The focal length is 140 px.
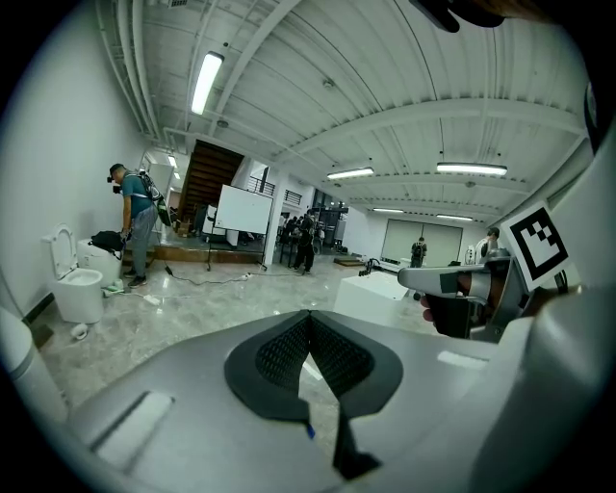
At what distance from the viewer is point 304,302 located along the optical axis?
82.29 inches

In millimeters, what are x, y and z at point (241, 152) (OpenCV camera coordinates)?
(-1596, -2048, 2837)

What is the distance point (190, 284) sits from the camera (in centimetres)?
168.6

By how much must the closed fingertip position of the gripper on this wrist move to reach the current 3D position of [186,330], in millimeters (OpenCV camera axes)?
(-1119, 744, 824)

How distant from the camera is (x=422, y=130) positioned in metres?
1.478

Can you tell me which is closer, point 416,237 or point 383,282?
point 383,282

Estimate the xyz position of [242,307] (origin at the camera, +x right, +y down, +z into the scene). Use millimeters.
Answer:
(-841, 811, 1593)

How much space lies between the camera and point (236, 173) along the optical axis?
3672 millimetres

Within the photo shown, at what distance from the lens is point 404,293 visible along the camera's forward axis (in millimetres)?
1548

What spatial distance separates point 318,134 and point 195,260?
3.452 meters

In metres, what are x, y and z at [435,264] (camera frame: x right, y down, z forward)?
(5.224, 0.952, 4.936)

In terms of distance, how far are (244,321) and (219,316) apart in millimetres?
280

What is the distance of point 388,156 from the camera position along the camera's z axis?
2.429 meters

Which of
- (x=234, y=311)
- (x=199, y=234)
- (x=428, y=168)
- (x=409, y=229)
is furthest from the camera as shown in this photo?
(x=409, y=229)

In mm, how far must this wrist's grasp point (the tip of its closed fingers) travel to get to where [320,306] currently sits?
2173

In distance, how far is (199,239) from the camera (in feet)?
11.195

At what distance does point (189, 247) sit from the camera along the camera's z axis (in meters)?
2.477

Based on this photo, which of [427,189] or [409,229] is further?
[409,229]

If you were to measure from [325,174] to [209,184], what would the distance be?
3.475 metres

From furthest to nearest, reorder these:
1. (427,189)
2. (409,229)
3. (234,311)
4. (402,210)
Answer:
(409,229), (402,210), (427,189), (234,311)

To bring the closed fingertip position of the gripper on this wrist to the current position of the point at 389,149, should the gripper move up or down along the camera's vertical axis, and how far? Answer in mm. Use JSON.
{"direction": "up", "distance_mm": 1750}

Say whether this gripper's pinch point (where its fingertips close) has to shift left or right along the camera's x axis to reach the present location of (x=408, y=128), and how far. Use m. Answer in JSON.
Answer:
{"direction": "right", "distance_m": 1.426}

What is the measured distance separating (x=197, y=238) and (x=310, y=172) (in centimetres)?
377.6

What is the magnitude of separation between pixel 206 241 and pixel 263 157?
251.1 cm

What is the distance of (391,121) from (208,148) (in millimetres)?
3790

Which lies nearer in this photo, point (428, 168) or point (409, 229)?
point (428, 168)

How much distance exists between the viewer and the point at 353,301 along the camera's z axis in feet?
5.320
